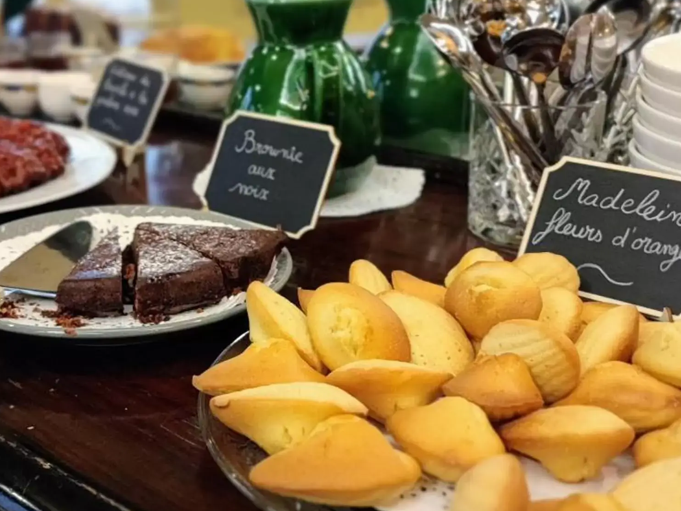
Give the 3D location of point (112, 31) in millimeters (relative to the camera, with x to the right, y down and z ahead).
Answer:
(-386, -379, 1605)

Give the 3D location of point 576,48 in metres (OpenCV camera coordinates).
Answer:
(0.17, -0.15, 0.72)

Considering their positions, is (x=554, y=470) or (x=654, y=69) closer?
(x=554, y=470)

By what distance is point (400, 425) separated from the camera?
1.50ft

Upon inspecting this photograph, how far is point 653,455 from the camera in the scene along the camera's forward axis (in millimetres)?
453

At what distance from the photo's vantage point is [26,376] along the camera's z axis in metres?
0.58

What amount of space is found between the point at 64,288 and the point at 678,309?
0.39m

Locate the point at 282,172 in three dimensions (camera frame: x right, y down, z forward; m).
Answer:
(-0.05, -0.07, 0.79)

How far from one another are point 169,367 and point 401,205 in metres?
0.36

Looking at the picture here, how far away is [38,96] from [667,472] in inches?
39.1

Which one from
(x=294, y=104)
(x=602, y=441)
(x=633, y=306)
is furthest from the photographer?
(x=294, y=104)

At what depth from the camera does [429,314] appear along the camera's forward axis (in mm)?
544

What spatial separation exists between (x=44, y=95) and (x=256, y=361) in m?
0.82

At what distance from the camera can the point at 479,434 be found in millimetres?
442

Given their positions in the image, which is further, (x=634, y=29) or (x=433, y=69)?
(x=433, y=69)

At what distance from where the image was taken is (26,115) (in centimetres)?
122

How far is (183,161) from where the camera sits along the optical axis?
106cm

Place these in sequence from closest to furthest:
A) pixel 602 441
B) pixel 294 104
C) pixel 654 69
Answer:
1. pixel 602 441
2. pixel 654 69
3. pixel 294 104

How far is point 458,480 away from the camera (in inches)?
16.8

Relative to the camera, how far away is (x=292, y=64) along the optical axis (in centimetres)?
89

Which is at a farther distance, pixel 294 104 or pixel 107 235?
pixel 294 104

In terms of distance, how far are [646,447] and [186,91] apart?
88 centimetres
